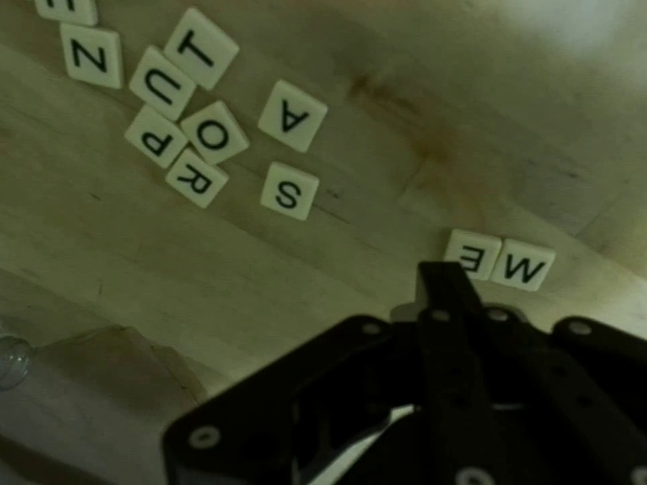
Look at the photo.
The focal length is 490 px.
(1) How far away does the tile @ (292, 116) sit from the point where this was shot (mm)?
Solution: 168 millimeters.
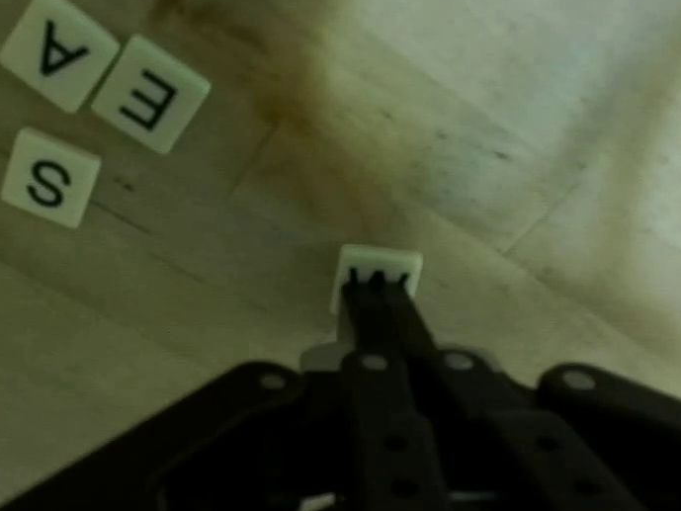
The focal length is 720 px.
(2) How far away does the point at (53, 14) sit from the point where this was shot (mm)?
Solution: 137 millimeters.
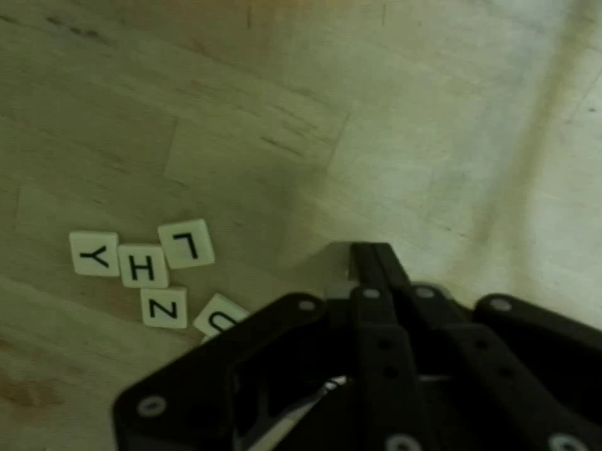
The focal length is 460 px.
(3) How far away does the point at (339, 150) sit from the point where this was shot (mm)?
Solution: 166 millimeters.
